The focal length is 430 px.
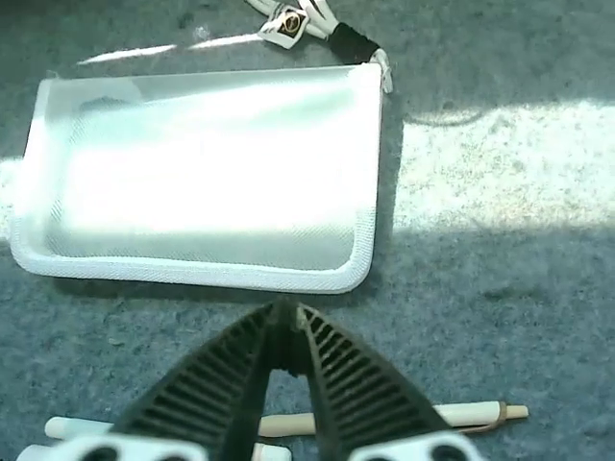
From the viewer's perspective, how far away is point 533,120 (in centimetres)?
24.7

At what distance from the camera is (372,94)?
261 millimetres

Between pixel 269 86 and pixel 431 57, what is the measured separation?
10.2 cm

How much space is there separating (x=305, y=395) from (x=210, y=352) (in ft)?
0.49

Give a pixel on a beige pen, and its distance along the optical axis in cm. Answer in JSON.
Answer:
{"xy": [461, 416], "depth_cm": 21.5}

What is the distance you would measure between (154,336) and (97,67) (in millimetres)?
191

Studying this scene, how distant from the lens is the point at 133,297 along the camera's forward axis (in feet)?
0.87

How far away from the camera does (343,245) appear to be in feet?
0.82

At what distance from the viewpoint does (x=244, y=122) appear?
0.28 meters

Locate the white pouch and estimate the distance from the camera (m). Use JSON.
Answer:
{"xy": [203, 163], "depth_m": 0.274}

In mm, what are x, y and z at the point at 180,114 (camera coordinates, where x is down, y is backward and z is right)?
(-76, -284, -91)

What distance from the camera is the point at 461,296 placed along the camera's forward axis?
0.768 feet

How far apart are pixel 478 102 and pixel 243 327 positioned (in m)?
0.21

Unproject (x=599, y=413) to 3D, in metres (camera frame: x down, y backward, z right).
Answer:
(0.090, -0.213, 0.138)

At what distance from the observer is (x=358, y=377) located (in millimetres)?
96

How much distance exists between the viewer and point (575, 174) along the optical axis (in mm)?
237

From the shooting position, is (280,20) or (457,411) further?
(280,20)
